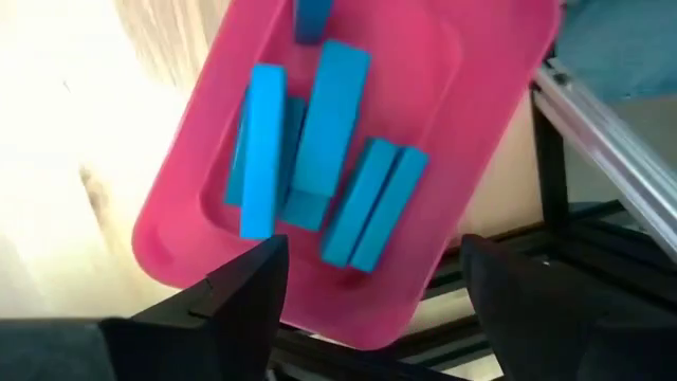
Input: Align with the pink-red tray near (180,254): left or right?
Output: left
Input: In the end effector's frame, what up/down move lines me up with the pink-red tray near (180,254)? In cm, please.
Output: down 2.5 centimetres
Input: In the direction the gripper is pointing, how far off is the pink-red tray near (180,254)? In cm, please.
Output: about 4.2 centimetres
